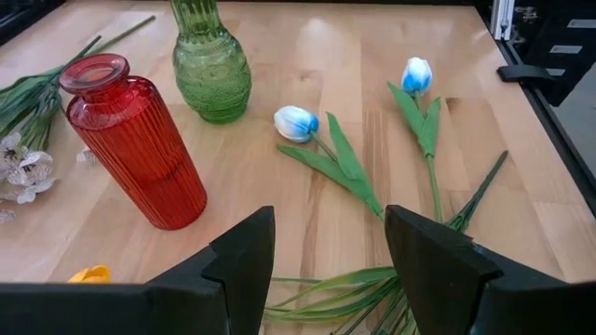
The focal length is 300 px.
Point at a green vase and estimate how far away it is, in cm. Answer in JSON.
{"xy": [211, 70], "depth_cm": 27.8}
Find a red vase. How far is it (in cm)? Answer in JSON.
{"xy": [118, 116], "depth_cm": 16.8}
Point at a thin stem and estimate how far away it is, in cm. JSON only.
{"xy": [313, 134], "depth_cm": 29.9}
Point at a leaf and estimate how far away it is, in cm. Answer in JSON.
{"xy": [413, 114], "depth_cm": 30.6}
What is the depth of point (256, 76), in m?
0.39
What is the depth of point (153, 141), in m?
0.19
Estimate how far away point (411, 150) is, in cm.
29.6
